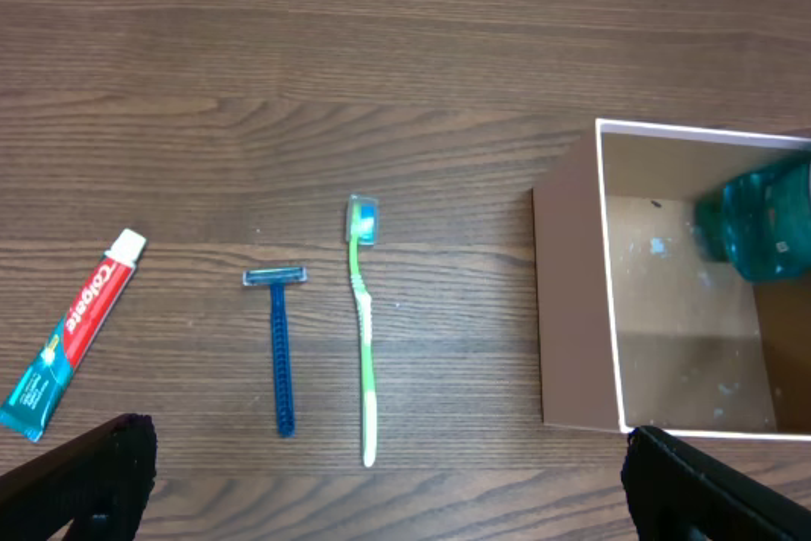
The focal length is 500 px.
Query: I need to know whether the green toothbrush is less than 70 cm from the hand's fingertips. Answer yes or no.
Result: Yes
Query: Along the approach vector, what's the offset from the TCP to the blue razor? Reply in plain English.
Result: Looks like 23.4 cm.
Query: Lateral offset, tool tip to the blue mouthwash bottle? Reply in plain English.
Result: 26.4 cm right, approximately.
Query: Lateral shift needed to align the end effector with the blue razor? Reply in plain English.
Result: Estimate: 7.7 cm left.
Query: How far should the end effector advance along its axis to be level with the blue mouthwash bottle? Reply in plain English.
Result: Around 23.6 cm forward.
